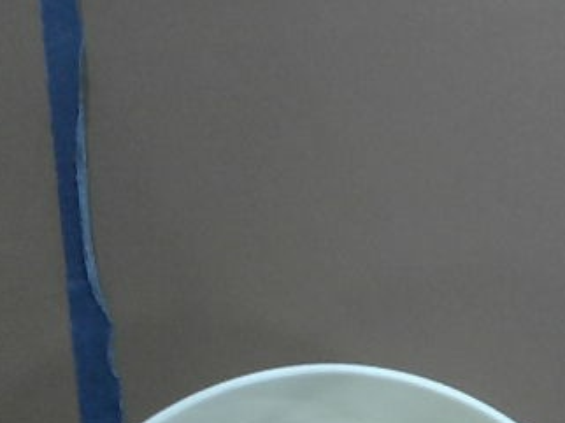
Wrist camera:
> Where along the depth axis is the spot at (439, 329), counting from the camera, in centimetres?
Approximately 19.8 centimetres.
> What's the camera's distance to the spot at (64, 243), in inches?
The depth is 8.1 inches.
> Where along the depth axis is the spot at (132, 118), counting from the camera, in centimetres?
The camera is 21.3 centimetres from the spot at (132, 118).
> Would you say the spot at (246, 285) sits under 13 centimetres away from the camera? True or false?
False.
